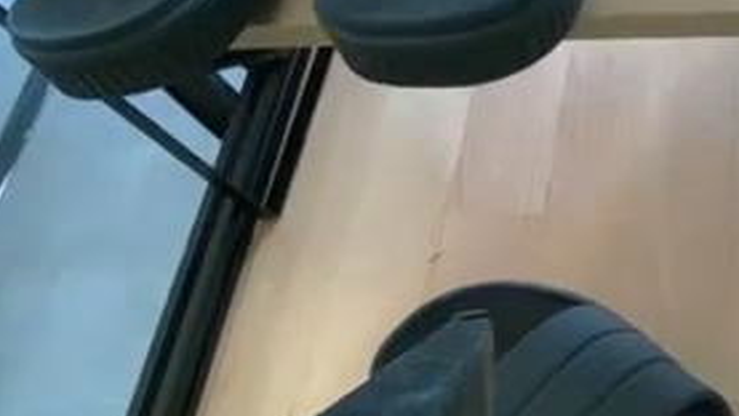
Determine whether the surface at (545,260) or the surface at (430,361) is closer to the camera.
Answer:
The surface at (430,361).
How much further from the lens than the surface at (385,78) is the surface at (172,308)?
Answer:
About 18.1 cm.
Can you tell how much farther the camera is from the surface at (89,166) than from the surface at (708,65)?
Answer:
About 144.6 cm.
Give me the range from the camera to the surface at (180,361).
Answer:
About 41.5 cm.
